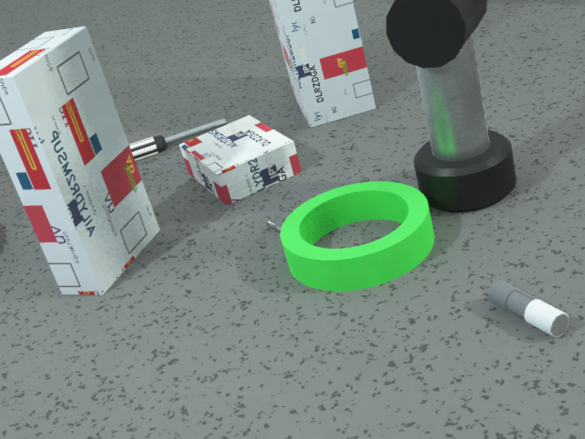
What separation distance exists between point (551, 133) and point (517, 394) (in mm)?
300

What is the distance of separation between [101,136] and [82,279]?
10.4 centimetres

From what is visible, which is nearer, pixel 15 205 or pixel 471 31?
pixel 471 31

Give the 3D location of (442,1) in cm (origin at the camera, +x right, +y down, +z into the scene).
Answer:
(9.3, -13.5, 56.3)

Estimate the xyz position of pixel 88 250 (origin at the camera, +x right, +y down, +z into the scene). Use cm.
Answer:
(-14.4, 2.2, 64.4)

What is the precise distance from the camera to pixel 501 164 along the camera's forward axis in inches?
24.49

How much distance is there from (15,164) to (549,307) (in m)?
0.360

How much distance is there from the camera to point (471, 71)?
603mm

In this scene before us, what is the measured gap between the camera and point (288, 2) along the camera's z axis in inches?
30.69

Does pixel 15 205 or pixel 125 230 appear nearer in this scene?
pixel 125 230

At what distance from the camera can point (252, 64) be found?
40.85 inches

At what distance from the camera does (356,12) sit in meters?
1.115

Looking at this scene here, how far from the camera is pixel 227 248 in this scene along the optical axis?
26.57 inches

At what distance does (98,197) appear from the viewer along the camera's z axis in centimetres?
65.6

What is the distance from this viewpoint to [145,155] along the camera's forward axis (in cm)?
86.5

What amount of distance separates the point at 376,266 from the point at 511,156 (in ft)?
0.444

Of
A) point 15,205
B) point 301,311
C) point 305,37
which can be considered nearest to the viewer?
point 301,311
